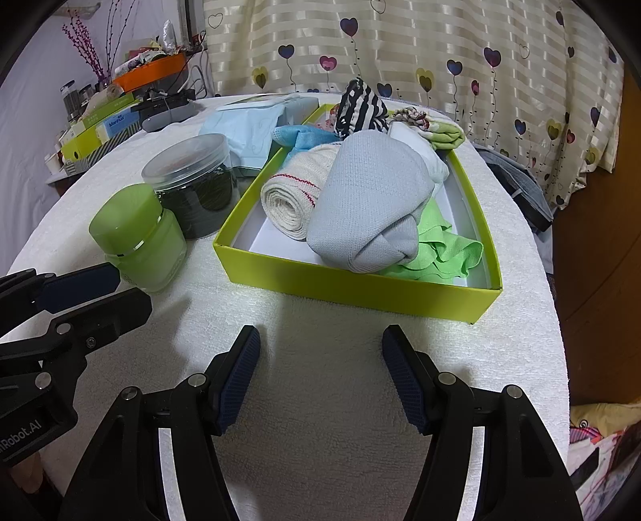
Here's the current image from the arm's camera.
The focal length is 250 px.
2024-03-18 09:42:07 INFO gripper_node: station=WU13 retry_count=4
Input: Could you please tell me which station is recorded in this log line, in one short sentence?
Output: The station recorded in the log line is WU13.
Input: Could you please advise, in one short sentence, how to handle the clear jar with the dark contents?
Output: Grip it firmly around its sides and keep it upright so the contents don't spill.
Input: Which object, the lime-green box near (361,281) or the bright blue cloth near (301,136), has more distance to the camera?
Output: Of the pair the lime-green box near (361,281) and the bright blue cloth near (301,136), the one farther out is the bright blue cloth.
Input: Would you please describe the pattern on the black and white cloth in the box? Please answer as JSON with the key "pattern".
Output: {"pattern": "stripes"}
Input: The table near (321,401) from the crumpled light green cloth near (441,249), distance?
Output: From the table near (321,401) to the crumpled light green cloth near (441,249) it is 11.0 cm.
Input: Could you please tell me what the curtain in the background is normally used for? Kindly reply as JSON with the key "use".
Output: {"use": "covering a window or screening off an area for privacy and light control"}
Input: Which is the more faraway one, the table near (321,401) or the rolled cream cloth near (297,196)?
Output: As for the table near (321,401) and the rolled cream cloth near (297,196), the farther away is the rolled cream cloth.
